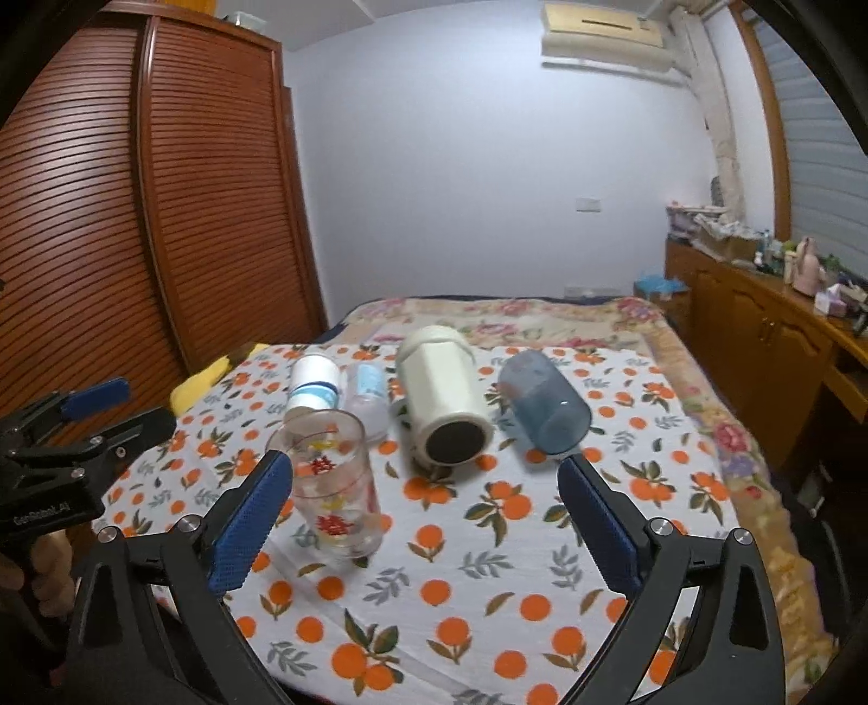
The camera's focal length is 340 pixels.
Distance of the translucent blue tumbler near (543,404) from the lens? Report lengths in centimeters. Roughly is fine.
It's about 28 cm away.
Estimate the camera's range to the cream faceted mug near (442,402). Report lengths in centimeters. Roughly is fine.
The cream faceted mug near (442,402) sits about 28 cm away.
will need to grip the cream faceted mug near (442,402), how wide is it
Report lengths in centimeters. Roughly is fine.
roughly 7 cm
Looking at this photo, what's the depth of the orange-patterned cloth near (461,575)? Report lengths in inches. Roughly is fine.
Estimated at 8 in.
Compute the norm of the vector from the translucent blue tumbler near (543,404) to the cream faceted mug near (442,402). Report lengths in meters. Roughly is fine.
The distance is about 0.09 m.
